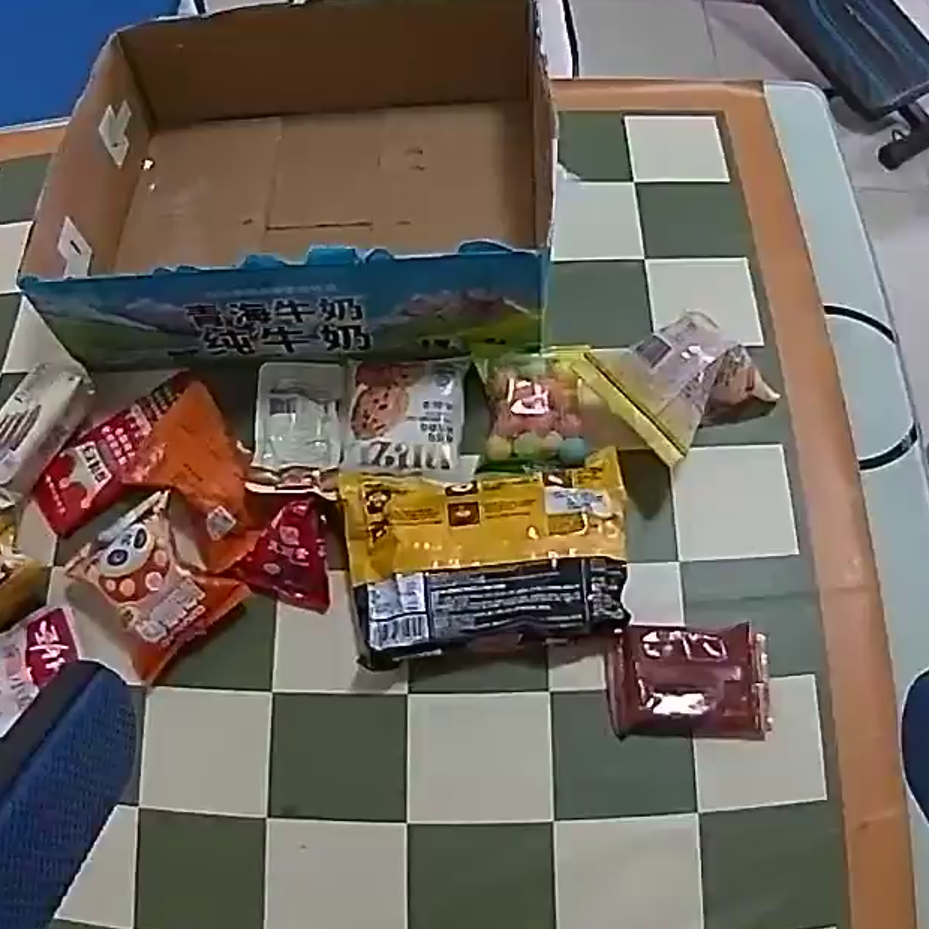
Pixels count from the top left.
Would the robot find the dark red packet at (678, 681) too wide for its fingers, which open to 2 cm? Yes
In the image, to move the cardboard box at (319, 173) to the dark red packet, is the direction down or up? Down
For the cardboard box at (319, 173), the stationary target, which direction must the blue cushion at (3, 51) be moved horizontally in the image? Right
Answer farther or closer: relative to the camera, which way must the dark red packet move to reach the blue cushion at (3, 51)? Farther
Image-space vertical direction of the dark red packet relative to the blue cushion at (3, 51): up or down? Down
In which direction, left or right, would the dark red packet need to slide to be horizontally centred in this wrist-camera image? Left
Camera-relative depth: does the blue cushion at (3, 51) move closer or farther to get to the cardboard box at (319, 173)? Closer
